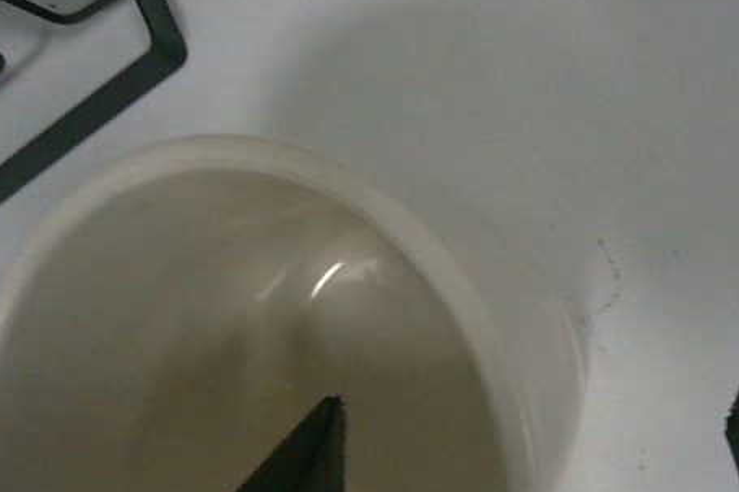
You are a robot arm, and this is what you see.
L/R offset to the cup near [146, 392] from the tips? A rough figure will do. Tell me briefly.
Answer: 7 centimetres to the left.
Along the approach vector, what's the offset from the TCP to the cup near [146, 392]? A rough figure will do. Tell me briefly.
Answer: 3 centimetres in the pointing direction.
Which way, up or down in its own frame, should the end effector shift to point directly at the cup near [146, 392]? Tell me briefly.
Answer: It's down.
